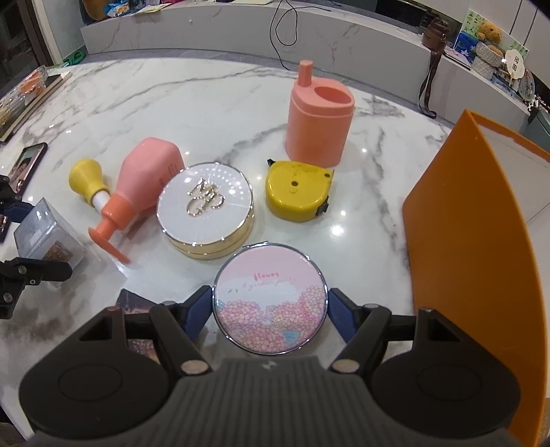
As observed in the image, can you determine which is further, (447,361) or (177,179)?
(177,179)

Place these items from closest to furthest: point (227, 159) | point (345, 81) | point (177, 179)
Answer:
point (177, 179) → point (227, 159) → point (345, 81)

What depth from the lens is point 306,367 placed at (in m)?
0.056

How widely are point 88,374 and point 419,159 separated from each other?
1.045 ft

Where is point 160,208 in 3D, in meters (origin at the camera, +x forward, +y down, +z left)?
(0.179, -0.017, 0.082)

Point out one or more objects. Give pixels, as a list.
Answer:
- round pink compact mirror (269, 297)

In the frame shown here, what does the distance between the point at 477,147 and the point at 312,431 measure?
0.156 meters

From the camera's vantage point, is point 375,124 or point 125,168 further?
point 375,124

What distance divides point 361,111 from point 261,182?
6.82 inches

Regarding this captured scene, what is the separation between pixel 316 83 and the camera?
190 millimetres

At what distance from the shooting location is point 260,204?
0.214 m

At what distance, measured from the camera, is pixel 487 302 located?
92 millimetres

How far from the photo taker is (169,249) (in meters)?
0.194

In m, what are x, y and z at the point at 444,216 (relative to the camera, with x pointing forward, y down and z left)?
(0.144, -0.010, -0.116)

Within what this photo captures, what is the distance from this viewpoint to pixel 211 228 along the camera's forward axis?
17.2 centimetres

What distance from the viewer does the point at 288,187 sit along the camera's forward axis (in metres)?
0.199

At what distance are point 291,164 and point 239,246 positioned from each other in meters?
0.081

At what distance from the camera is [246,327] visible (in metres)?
0.125
